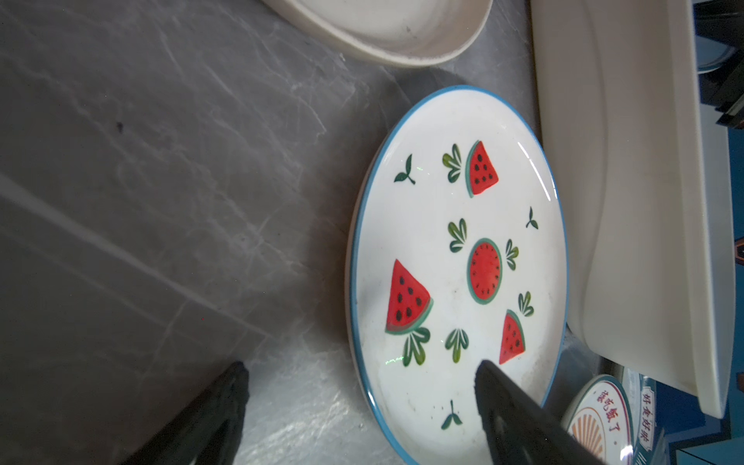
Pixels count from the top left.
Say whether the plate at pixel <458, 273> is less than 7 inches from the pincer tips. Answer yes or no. Yes.
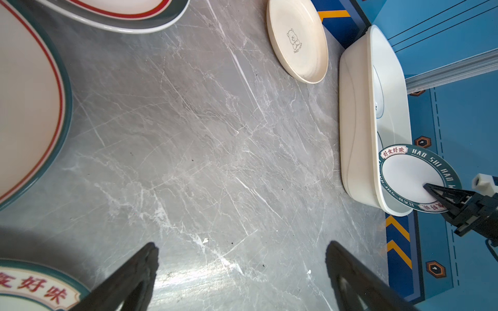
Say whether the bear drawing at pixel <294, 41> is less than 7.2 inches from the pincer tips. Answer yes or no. No.
